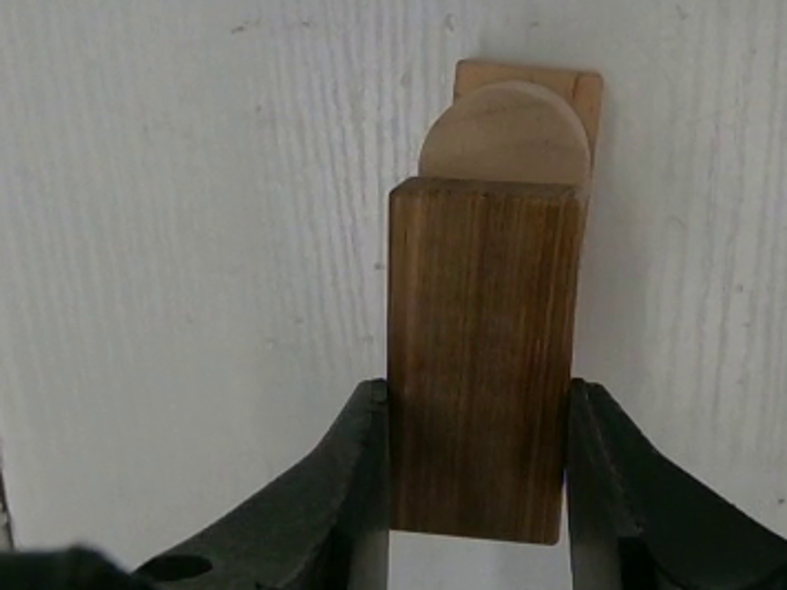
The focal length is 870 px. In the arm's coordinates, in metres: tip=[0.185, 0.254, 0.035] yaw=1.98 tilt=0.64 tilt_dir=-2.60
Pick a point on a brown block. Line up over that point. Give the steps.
Brown block: at (480, 314)
Where the gripper would land: (489, 378)
Offset right in the image ~ 0.000 m
Offset up in the image ~ 0.015 m
Image right, in the arm's axes = (cos(yaw), sin(yaw)) = (cos(1.98), sin(1.98)) = (-0.398, 0.917)
Image up, in the arm's axes = (-sin(yaw), cos(yaw)) = (-0.917, -0.398)
Move = offset right * image right + offset up * image up = 0.000 * (-0.398, 0.917) + 0.015 * (-0.917, -0.398) = (-0.014, -0.006) m
Goal = tip + move = (0.185, 0.254) + (-0.014, -0.006) = (0.171, 0.248) m
Distance to move = sqrt((-0.014)**2 + (-0.006)**2) = 0.015 m
Lined up before moving (within 0.02 m)? 0.015 < 0.02, so yes
